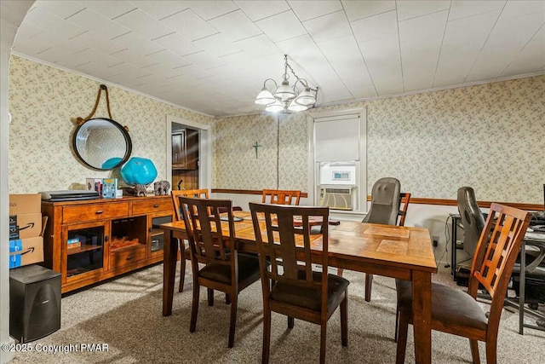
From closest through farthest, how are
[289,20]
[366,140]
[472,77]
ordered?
1. [289,20]
2. [472,77]
3. [366,140]

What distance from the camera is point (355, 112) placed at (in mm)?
3949

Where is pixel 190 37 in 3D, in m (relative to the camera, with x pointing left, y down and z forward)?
(0.69, -1.21, 2.25)

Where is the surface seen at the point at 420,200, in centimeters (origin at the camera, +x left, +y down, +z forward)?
(-197, 25, 356)

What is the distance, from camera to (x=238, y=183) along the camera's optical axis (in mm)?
4922

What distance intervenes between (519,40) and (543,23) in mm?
253

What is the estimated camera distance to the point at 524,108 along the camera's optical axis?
3.07m

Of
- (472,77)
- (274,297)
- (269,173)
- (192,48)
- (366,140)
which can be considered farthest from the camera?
(269,173)

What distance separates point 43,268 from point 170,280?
3.53 ft

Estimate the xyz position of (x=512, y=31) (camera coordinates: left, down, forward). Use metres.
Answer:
(-1.88, -1.18, 2.09)

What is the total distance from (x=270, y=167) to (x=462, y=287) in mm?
3049

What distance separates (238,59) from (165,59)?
72 centimetres

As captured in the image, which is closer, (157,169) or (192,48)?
(192,48)

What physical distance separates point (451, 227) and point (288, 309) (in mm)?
2815

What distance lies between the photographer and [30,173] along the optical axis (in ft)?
8.71

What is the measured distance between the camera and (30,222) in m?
2.29

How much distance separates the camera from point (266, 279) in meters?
1.65

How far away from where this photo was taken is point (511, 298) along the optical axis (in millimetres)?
2459

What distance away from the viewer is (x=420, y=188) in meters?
3.58

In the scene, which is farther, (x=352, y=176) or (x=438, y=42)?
(x=352, y=176)

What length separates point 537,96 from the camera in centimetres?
301

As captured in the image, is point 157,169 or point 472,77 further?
point 157,169

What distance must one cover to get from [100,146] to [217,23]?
2185 mm
